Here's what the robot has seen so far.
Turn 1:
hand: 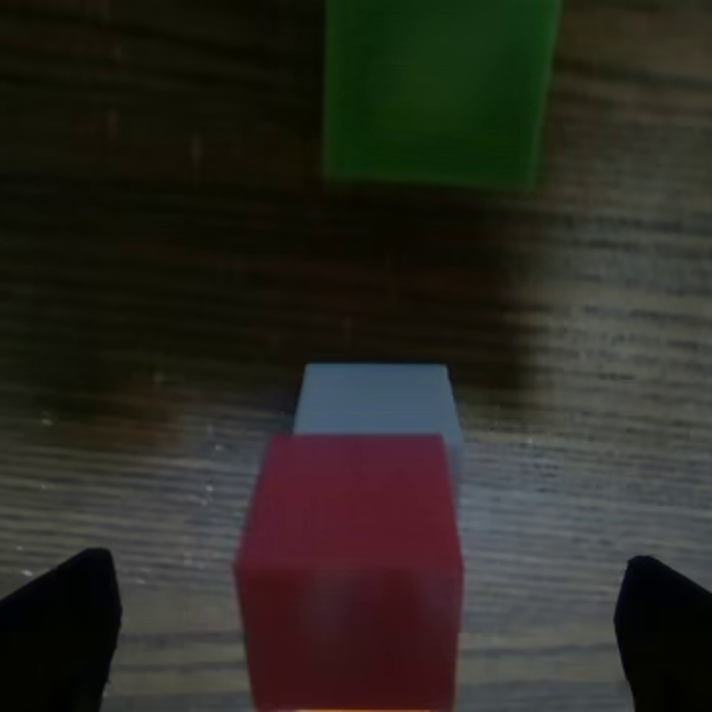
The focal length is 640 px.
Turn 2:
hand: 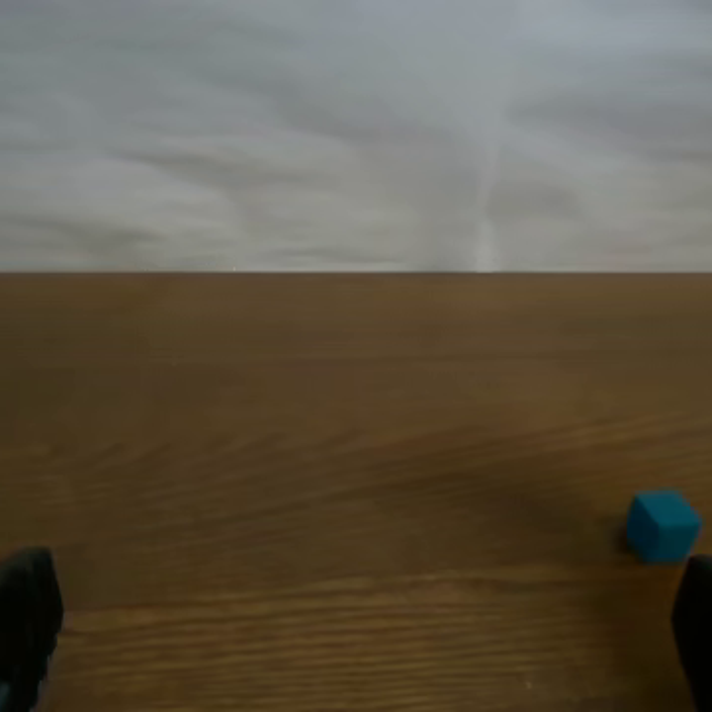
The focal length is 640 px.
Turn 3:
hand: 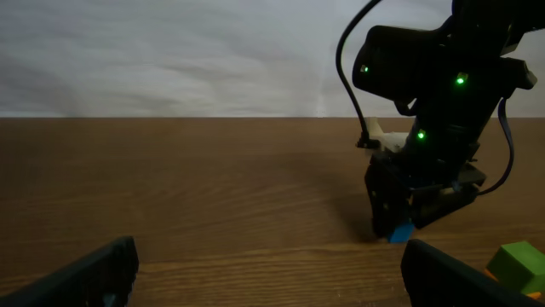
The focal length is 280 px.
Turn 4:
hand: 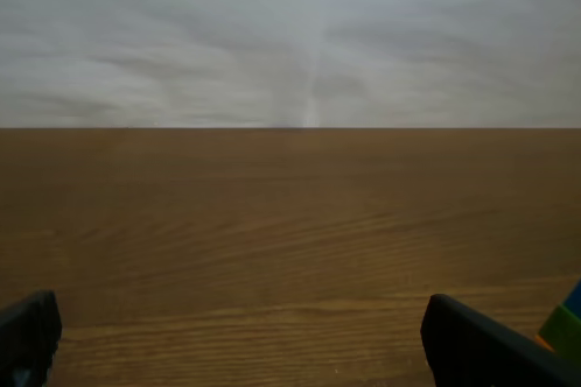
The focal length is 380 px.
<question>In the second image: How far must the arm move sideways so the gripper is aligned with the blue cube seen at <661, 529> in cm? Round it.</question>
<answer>14 centimeters right.</answer>
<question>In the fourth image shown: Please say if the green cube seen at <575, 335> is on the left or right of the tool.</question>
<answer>Right.</answer>
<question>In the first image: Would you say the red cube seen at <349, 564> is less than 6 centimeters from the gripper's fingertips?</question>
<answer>Yep.</answer>
